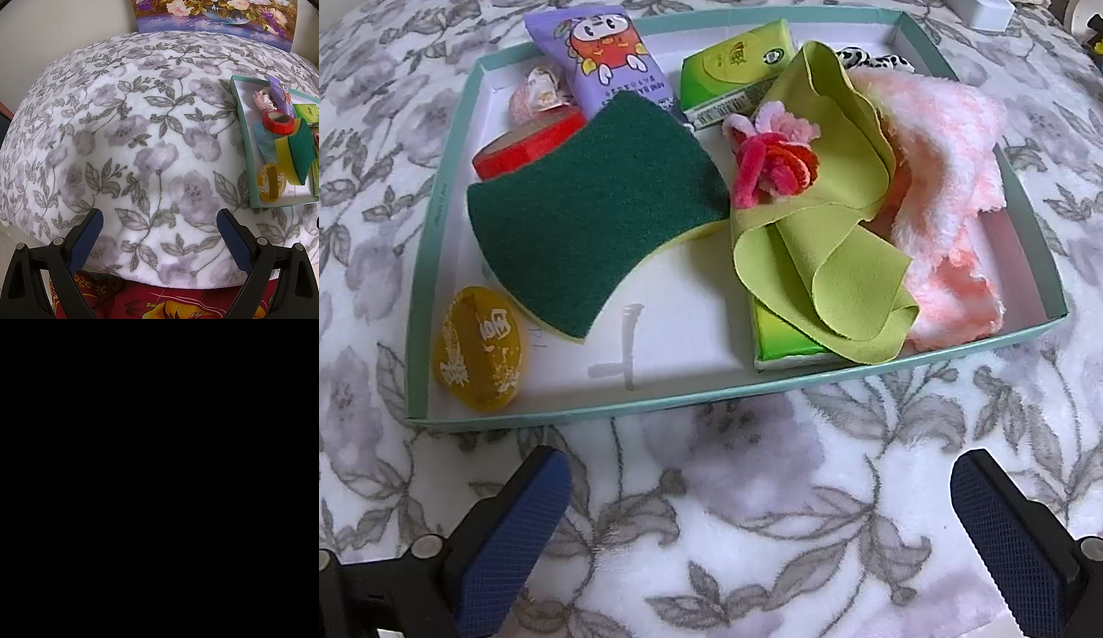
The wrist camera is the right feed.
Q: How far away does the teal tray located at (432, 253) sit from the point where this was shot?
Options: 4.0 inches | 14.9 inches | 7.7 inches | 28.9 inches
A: 7.7 inches
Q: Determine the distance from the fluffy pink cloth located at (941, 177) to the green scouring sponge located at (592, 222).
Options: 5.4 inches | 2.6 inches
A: 5.4 inches
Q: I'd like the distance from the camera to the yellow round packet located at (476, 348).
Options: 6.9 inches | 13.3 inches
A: 6.9 inches
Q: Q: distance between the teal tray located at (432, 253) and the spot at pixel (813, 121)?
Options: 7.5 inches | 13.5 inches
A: 7.5 inches
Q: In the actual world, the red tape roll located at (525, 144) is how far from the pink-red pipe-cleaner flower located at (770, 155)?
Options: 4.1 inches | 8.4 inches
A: 4.1 inches
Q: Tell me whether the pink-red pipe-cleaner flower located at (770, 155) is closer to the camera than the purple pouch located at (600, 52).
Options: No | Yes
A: Yes
